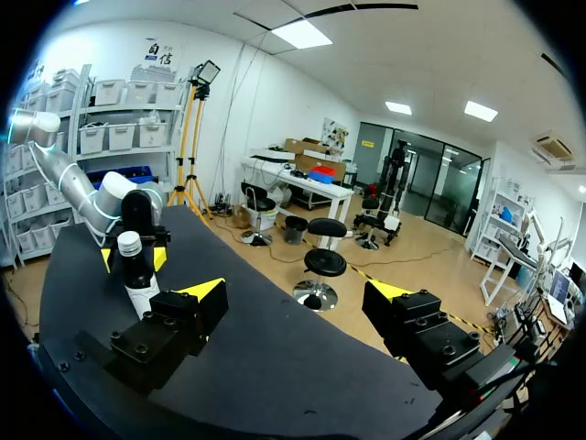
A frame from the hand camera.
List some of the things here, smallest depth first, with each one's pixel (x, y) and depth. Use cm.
white storage bin: [167, 93], 117.9 cm
white storage bin: [151, 135], 122.9 cm
yellow tripod: [200, 93], 143.0 cm
white table: [271, 171], 211.2 cm
black trash can: [296, 226], 213.7 cm
white storage bin: [267, 220], 226.9 cm
cardboard box: [297, 147], 291.2 cm

